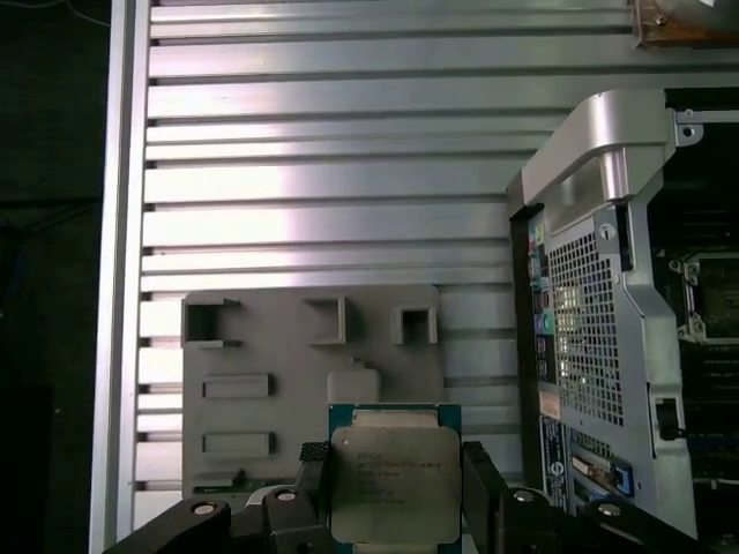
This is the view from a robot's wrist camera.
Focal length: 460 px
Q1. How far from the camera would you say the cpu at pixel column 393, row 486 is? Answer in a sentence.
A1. It's about 0.150 metres away.

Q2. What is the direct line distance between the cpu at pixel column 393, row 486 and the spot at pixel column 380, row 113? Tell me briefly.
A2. approx 0.346 metres

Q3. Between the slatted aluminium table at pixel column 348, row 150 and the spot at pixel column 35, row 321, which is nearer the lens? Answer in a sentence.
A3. The slatted aluminium table at pixel column 348, row 150 is the nearer one.

